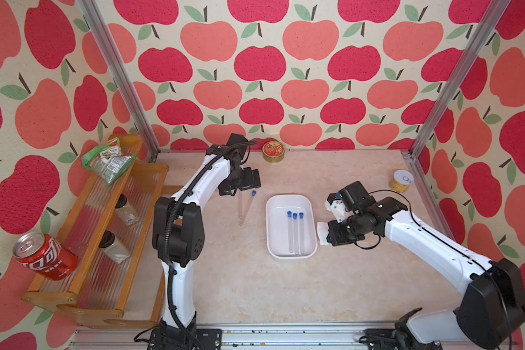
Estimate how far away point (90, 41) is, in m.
0.836
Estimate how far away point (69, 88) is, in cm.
73.5
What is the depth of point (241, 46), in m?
0.921
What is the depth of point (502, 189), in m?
0.796
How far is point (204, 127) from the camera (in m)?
1.174
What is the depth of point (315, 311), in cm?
81.1
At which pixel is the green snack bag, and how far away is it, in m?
(107, 161), 0.741 m
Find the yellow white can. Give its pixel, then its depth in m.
(400, 182), 1.051 m
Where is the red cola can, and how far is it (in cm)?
(39, 252), 50.9 cm
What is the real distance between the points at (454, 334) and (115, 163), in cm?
88.0
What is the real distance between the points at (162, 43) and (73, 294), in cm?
77.1
